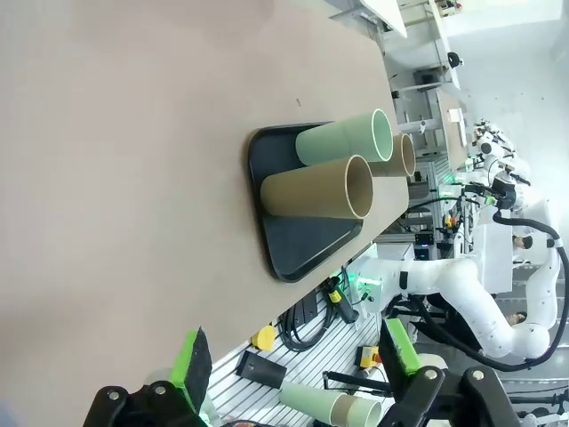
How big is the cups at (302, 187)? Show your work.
Actual size: about 16.8 cm
Endpoints: (261, 187), (372, 187)
Size in pixels = 372 - 261 = 111 px
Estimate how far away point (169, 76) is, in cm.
38.0
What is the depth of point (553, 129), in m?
3.50
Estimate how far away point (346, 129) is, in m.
0.50
